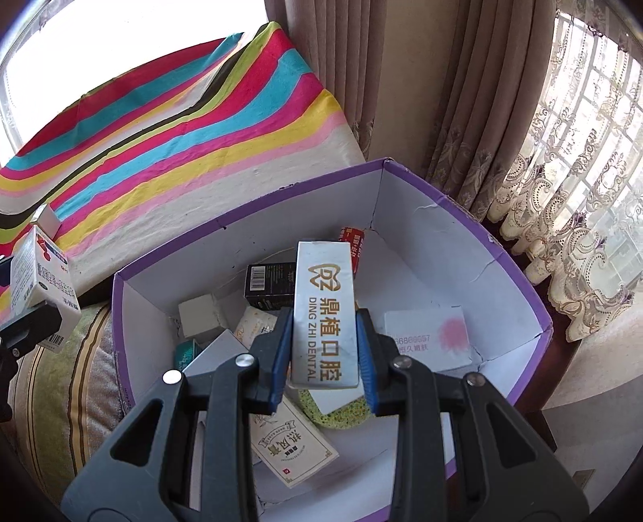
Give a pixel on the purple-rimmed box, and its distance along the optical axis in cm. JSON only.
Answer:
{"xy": [446, 204], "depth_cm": 21.4}

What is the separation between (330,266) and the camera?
0.121 metres

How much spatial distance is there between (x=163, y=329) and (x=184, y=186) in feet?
0.504

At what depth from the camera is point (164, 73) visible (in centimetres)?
42.2

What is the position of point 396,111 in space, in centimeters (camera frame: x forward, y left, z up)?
(67.0, -22.2, 43.5)

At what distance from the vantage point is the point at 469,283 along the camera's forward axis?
0.221 metres

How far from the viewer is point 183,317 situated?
217 mm

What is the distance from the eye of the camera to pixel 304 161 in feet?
0.833

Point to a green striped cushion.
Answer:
(64, 386)

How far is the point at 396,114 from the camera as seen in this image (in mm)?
684

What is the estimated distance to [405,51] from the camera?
499 mm

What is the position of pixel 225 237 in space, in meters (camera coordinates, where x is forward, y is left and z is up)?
(0.209, 0.090, 0.010)

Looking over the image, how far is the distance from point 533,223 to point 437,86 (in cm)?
60.3

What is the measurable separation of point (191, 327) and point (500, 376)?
29.5 cm

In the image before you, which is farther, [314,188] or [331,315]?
[314,188]

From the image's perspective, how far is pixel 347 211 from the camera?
0.914ft

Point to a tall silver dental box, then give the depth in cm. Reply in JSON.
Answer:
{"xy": [324, 313], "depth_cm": 10.5}

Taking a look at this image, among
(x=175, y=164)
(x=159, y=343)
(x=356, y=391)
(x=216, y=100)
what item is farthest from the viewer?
(x=216, y=100)

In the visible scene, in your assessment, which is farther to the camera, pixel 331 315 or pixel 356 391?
pixel 356 391

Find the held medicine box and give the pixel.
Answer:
(44,289)

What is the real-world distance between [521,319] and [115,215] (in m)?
0.435
